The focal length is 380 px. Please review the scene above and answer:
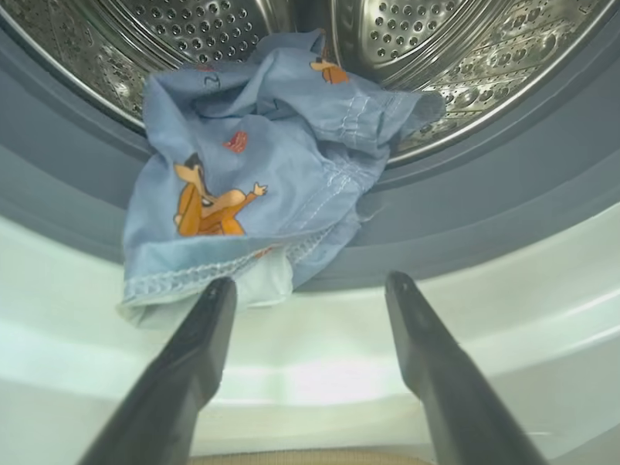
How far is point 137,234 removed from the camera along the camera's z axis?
12.9 cm

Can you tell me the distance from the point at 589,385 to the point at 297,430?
0.550 feet

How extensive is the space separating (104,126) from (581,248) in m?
0.208

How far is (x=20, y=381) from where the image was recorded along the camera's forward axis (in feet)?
0.538

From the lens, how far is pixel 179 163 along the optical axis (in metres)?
0.148

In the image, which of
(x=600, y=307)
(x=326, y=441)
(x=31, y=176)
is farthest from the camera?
(x=326, y=441)

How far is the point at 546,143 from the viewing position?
5.55 inches

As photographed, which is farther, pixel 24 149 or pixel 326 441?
pixel 326 441

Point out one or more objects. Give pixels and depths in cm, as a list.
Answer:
- light-blue garment (243, 173): 15.3 cm
- steel drum (445, 18): 39.0 cm
- white washing machine (521, 320): 17.7 cm

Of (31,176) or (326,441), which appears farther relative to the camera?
(326,441)

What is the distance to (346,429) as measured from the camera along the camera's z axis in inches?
8.86

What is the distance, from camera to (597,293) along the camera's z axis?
164 millimetres

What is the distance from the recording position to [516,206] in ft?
0.445

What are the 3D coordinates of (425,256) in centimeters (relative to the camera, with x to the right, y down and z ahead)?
(4.5, 0.9, 14.7)

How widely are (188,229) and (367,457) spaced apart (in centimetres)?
21.1

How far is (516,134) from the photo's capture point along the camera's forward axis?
15.3cm

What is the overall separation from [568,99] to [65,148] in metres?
0.195

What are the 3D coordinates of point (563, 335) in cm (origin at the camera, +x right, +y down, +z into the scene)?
(12.1, 4.9, 17.6)
